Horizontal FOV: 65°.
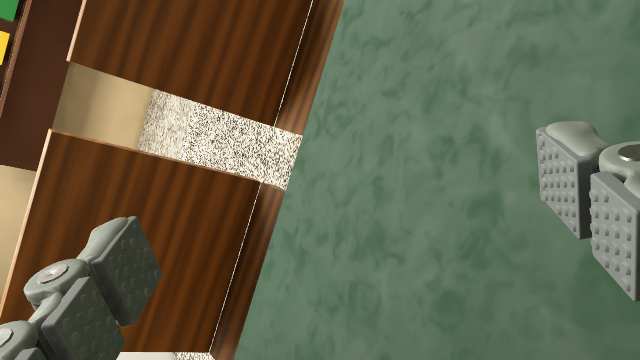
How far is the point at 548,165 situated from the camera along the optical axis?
0.436ft

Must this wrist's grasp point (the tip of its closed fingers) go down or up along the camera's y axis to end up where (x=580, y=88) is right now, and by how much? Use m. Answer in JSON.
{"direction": "up", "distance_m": 0.070}

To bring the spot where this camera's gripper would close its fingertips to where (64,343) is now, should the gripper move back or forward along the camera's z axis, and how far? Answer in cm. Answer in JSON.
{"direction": "back", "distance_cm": 3.8}

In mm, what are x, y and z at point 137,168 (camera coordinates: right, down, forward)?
(-394, -25, 1094)

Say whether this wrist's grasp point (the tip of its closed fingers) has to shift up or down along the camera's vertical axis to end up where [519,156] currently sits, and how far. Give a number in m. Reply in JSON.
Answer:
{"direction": "up", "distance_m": 0.025}

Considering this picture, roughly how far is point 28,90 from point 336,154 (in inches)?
128.10

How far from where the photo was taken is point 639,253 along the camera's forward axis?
98mm

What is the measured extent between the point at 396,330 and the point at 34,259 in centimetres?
87.5

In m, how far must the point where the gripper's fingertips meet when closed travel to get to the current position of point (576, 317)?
0.24

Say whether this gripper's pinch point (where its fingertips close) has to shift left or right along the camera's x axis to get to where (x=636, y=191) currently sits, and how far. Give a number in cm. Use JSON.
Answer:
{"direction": "right", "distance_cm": 5.8}

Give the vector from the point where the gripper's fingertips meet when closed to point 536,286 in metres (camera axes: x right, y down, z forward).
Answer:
(0.140, 0.064, 0.190)

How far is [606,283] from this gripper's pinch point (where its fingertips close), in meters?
0.24

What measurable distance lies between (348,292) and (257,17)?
2.862 feet

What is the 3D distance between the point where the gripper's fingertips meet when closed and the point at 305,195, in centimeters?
42.6

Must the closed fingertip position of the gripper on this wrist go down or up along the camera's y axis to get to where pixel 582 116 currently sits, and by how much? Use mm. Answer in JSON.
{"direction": "up", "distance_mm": 50}

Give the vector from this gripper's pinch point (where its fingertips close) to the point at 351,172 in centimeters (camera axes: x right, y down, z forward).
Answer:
(2.8, -1.5, 36.9)

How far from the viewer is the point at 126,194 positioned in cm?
109.4

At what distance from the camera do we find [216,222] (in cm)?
122.6

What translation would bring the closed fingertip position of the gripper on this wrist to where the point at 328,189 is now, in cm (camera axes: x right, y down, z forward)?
(0.5, 0.2, 39.4)

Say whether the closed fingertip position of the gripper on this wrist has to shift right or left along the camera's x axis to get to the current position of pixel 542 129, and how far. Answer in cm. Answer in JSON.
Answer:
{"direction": "right", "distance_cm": 5.5}
